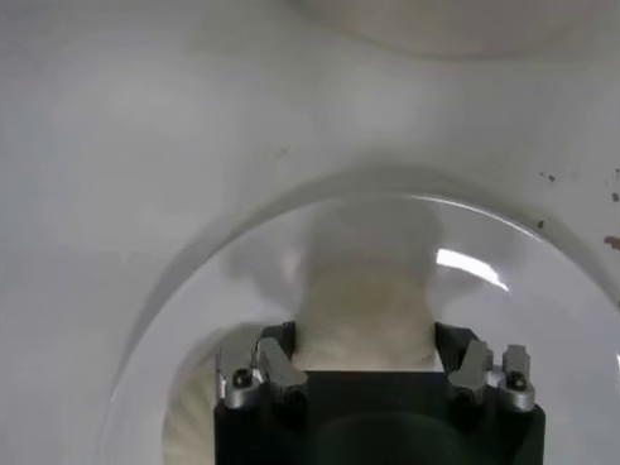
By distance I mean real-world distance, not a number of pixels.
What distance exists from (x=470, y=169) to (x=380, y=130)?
2.46 inches

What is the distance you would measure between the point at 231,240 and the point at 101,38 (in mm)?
154

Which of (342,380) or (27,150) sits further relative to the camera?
(27,150)

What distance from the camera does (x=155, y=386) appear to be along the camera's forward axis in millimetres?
235

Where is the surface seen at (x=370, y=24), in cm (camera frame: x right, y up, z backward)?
(4.0, 13.6, -26.8)

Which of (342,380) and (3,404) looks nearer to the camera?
(342,380)

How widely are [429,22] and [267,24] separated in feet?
0.35

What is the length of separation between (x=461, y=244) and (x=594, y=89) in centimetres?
14.4

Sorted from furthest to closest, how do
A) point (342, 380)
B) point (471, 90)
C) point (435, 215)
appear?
point (471, 90)
point (435, 215)
point (342, 380)

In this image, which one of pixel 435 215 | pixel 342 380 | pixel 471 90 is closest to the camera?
pixel 342 380

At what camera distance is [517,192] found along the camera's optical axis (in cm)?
25.3

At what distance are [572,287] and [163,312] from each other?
0.769ft

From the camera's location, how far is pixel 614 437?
0.23 metres

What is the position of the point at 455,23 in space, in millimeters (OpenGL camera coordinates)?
(96, 138, -265)

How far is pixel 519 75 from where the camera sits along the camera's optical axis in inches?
10.26

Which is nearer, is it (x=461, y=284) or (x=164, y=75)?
(x=461, y=284)

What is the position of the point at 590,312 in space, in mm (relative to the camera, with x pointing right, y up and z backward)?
(165, -47, -229)

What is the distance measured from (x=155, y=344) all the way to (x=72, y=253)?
0.08m

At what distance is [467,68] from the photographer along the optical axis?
26.2cm

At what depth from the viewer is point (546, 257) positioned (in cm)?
23.1

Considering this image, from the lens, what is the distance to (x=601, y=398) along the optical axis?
0.23 metres

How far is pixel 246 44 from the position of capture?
0.884ft

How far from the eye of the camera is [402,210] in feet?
0.78
